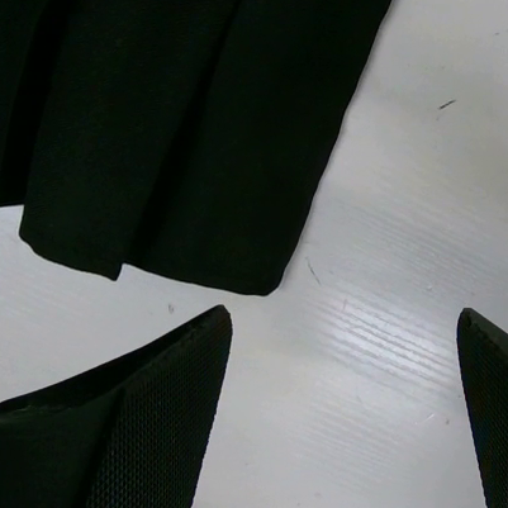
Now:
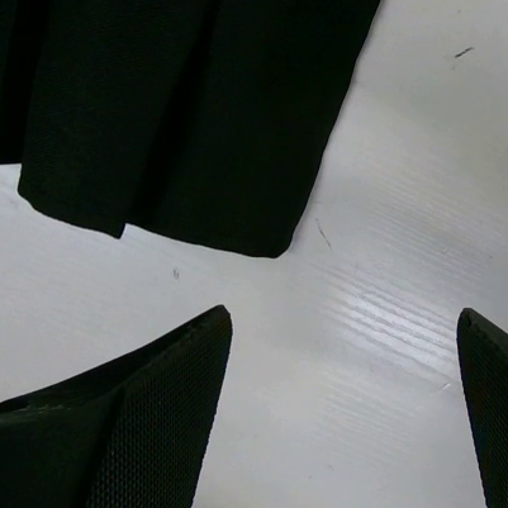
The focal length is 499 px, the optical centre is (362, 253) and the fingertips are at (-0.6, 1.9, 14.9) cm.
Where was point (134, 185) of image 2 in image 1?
[132, 231]
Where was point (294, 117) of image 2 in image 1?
[286, 164]
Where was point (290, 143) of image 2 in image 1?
[282, 188]
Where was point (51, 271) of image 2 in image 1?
[48, 308]
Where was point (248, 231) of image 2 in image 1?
[240, 269]
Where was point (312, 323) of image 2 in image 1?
[301, 356]
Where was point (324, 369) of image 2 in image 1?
[313, 399]
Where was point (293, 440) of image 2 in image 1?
[281, 468]
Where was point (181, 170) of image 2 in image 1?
[177, 214]
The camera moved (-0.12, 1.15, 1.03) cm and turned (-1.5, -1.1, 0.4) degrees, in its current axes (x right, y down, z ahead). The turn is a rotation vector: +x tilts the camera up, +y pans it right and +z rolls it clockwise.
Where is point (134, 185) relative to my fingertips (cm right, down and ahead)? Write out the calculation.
In image 1: (132, 231)
Lens distortion: small
Corrected for the turn = (132, 231) rotated by (1.5, 1.1, -0.4) degrees = (143, 220)
Parallax in y = 220 - 185 = 35 px
Pixels from centre = 220 - 253 = -33 px
Depth = (focal length * move down - pixels from centre * move ahead) / parallax = (499 * 1.15 - (-33) * 1.03) / 35 = (573.85 - (-33.99)) / 35 = 607.84 / 35 = 17.4 cm
Right of the camera = (x - centre x) * depth / focal length = (134 - 362) * 17.4 / 499 = -8.0 cm
Down from the camera = (y - centre y) * depth / focal length = (185 - 253) * 17.4 / 499 = -2.4 cm
Offset = (right, down, depth) - fingertips = (-8.0, -2.4, 17.4) - (-0.6, 1.9, 14.9) = (-7.4, -4.3, 2.5) cm
Is that point where the fingertips would close? no
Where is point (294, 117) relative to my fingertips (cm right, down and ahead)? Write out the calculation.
In image 1: (286, 164)
Lens distortion: small
Corrected for the turn = (286, 164) rotated by (1.5, 1.1, -0.4) degrees = (295, 151)
Parallax in y = 151 - 117 = 34 px
Pixels from centre = 151 - 253 = -102 px
Depth = (focal length * move down - pixels from centre * move ahead) / parallax = (499 * 1.15 - (-102) * 1.03) / 34 = (573.85 - (-105.06)) / 34 = 678.91 / 34 = 20.0 cm
Right of the camera = (x - centre x) * depth / focal length = (294 - 362) * 20.0 / 499 = -2.7 cm
Down from the camera = (y - centre y) * depth / focal length = (117 - 253) * 20.0 / 499 = -5.5 cm
Offset = (right, down, depth) - fingertips = (-2.7, -5.5, 20.0) - (-0.6, 1.9, 14.9) = (-2.1, -7.4, 5.1) cm
Is that point where the fingertips would close? no
